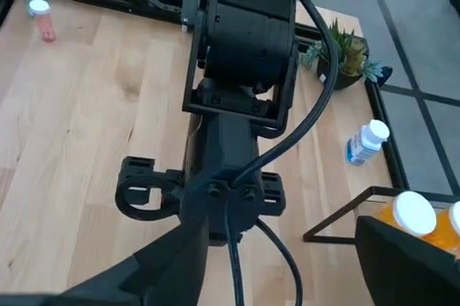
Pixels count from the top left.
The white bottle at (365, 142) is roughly 4.7cm across.
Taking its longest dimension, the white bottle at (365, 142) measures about 9.1cm.
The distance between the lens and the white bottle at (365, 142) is 56.8cm.
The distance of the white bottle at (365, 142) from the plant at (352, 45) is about 20.3cm.
